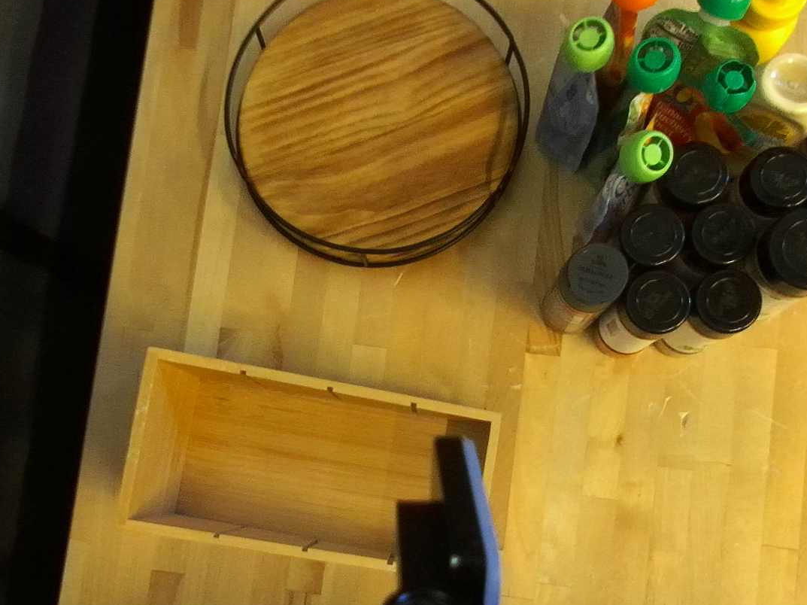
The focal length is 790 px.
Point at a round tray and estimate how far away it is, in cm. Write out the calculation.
Position in the image: (375, 101)
Opposite edges: (224, 127), (526, 127)
Size in pixels = 526 - 224 = 302 px
True size ≈ 25.0 cm
Depth = focal length × true size / size in pixels = 790 × 25.0 / 302 = 65.4 cm
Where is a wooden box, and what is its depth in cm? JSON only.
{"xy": [280, 456], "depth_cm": 63.9}
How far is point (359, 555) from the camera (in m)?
0.571
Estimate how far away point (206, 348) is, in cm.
66.0
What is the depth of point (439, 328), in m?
0.647
